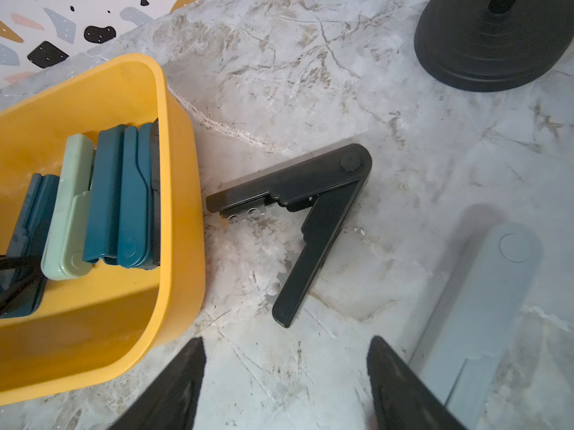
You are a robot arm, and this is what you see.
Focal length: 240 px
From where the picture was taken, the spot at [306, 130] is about 23.6 cm away.
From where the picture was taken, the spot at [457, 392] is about 13.9 cm away.
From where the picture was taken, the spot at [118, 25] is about 36.4 cm away.
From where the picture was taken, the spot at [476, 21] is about 20.1 cm away.
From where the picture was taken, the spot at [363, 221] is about 20.0 cm away.
